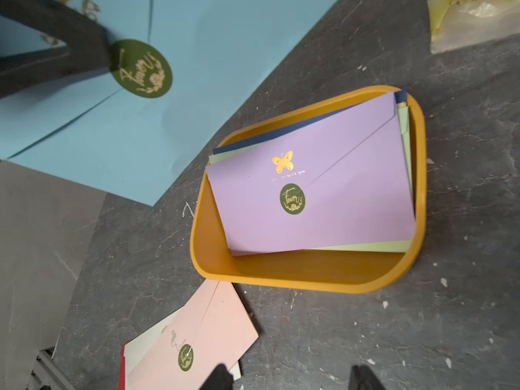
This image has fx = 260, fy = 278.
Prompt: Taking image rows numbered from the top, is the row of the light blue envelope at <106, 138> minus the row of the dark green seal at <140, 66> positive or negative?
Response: Positive

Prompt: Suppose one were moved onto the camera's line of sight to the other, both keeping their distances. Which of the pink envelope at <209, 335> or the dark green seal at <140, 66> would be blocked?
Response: The pink envelope

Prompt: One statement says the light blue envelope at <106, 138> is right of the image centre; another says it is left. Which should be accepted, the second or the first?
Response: The second

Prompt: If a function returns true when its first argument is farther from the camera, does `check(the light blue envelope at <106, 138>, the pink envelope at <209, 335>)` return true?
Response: No

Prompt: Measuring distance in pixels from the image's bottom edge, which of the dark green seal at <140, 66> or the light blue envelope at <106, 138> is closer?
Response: The light blue envelope

